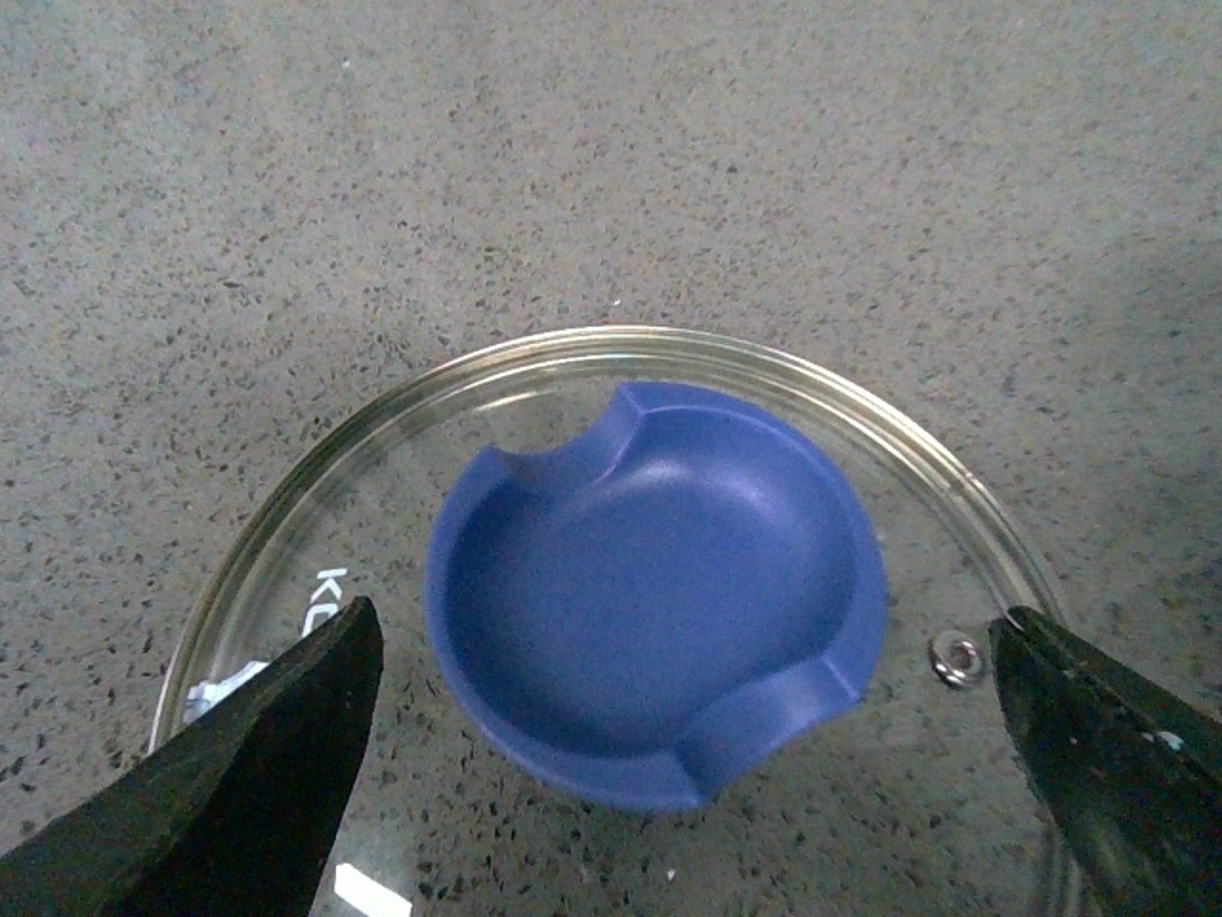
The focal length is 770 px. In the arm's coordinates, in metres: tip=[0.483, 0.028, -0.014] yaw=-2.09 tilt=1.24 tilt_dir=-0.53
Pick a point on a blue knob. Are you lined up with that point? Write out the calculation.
Blue knob: pixel (657, 612)
Where the gripper would land, going straight down: (675, 630)
Error right in the image ≈ -0.002 m
Error up in the image ≈ 0.002 m
Image right, in the arm's axes = (cos(yaw), sin(yaw)) = (cos(-2.09), sin(-2.09)) = (-0.496, -0.868)
Image up, in the arm's axes = (-sin(yaw), cos(yaw)) = (0.868, -0.496)
Move = error right * image right + error up * image up = -0.002 * (-0.496, -0.868) + 0.002 * (0.868, -0.496) = (0.003, 0.001) m
New position = tip + move = (0.483, 0.028) + (0.003, 0.001) = (0.486, 0.029) m
Distance to move = sqrt(0.003^2 + 0.001^2) = 0.003 m
Lined up (within 0.02 m)? 0.003 < 0.02, so yes
